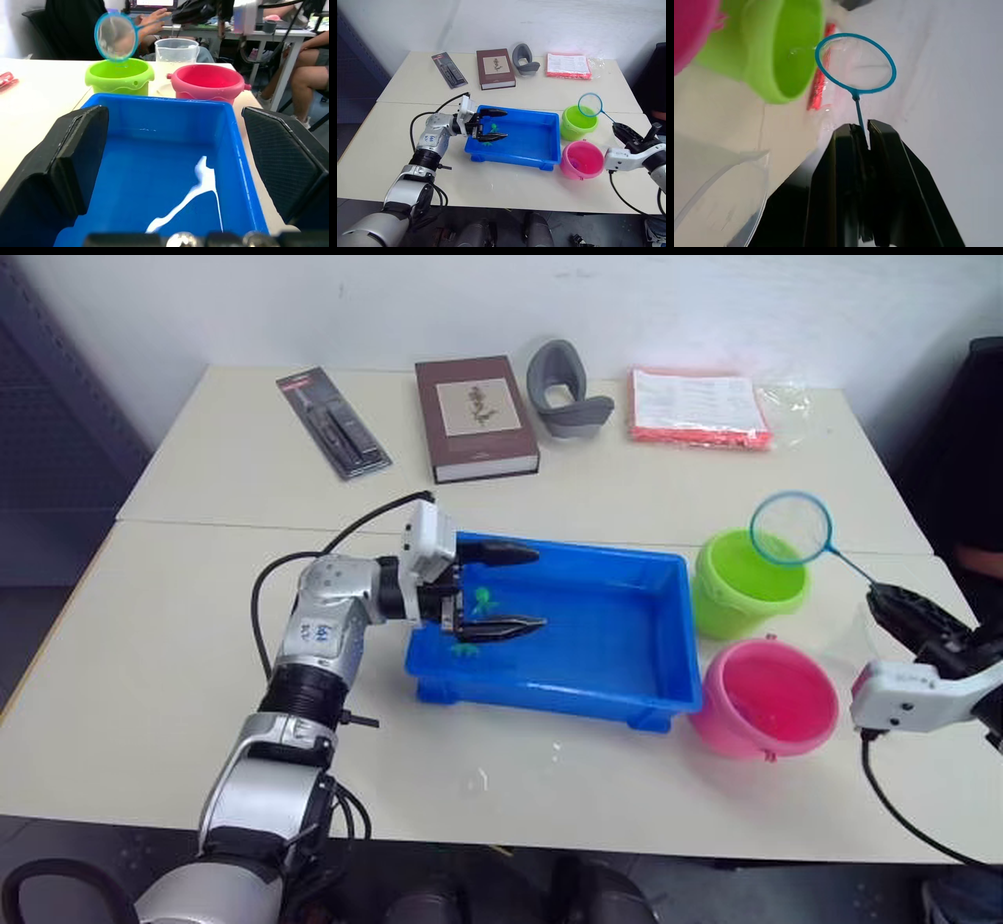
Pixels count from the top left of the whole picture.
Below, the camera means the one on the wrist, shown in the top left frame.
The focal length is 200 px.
The distance from the camera to the surface at column 283, row 78 exceeds that to the surface at column 282, row 179 by 1.199 m.
Going straight from the surface at column 209, row 170 to the surface at column 79, row 147 covers 0.213 m.
The surface at column 209, row 210 appears at a camera distance of 0.207 m.
The z-distance from the camera to the surface at column 79, row 147 is 0.062 m.
